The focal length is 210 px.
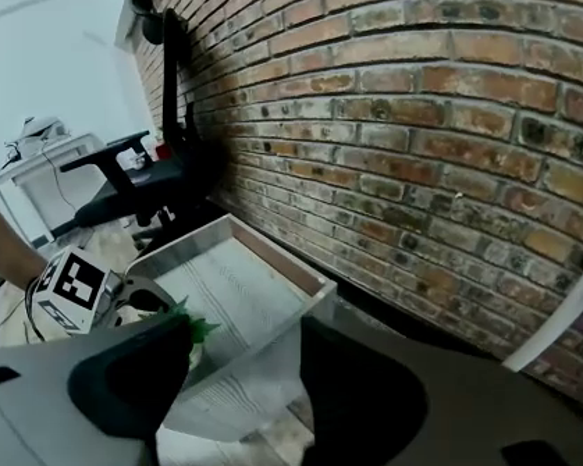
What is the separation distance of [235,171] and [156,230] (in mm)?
542

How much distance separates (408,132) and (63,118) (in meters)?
2.16

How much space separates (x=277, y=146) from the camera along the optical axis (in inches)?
25.34

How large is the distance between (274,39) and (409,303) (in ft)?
2.68

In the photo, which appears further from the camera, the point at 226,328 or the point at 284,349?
the point at 226,328

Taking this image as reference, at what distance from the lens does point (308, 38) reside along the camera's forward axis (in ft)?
1.26

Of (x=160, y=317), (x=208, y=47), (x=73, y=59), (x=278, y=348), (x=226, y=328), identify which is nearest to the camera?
(x=160, y=317)

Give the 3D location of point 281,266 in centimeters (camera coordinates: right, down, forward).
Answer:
(-1.8, 6.5, 40.9)

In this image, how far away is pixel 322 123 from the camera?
49.6 cm

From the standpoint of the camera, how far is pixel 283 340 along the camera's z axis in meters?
0.27

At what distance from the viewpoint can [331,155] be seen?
20.92 inches

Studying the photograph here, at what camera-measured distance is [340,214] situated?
24.25 inches

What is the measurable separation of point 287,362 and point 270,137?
61.5cm

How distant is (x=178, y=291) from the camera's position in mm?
394

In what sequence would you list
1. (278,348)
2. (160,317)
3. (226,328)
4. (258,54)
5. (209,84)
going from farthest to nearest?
(209,84) > (258,54) > (226,328) > (278,348) > (160,317)

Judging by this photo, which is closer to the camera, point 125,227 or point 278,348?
point 278,348

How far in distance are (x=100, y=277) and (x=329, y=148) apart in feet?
1.79

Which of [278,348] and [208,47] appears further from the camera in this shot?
[208,47]

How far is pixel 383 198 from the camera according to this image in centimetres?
49.9

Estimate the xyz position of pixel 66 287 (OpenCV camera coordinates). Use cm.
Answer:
(-23.4, 6.6, 14.4)

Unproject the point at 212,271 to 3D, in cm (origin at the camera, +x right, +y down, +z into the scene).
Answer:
(-17.1, 8.8, 43.8)

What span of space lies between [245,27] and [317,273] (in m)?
0.70

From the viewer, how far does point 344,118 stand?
1.489ft
